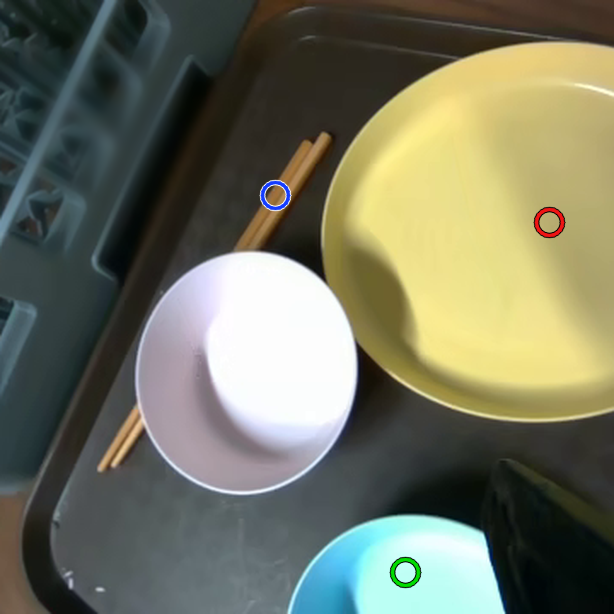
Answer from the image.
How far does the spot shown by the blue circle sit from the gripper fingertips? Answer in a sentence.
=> Measured from the fingertips, the spot shown by the blue circle is 26.1 centimeters away.
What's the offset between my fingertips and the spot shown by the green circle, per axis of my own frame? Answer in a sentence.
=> The three-part move needed to put the fingertips on the spot shown by the green circle is 8.4 centimeters right, 15.4 centimeters down and 11.5 centimeters forward.
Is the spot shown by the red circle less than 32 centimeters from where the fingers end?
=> Yes
